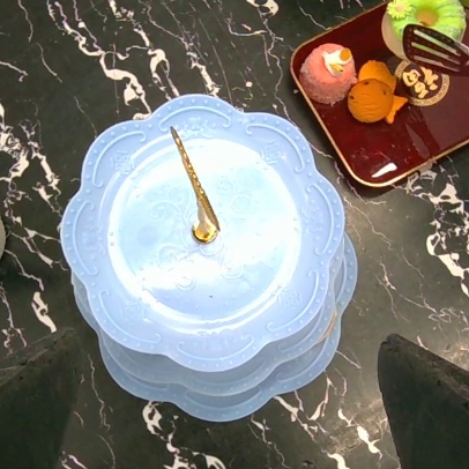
Vertical direction in the photo, the dark red tray at (386, 150) to the pink toy cake at (328, 71): up.
For it to be horizontally centred in the picture, the dark red tray at (386, 150) would have to travel to the left.
